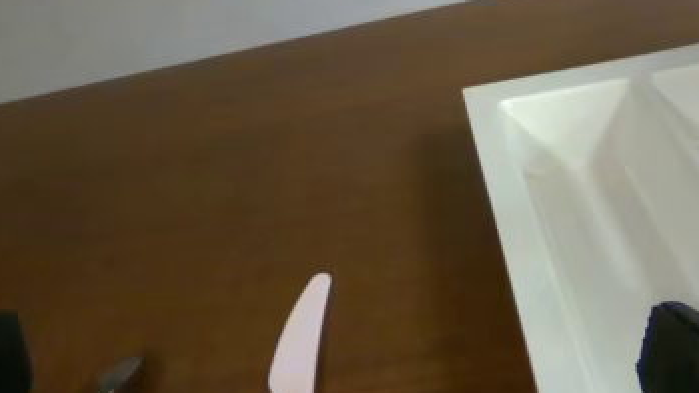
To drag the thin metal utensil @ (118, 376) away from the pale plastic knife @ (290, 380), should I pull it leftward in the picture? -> yes
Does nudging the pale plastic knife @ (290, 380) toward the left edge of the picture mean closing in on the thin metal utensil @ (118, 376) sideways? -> yes
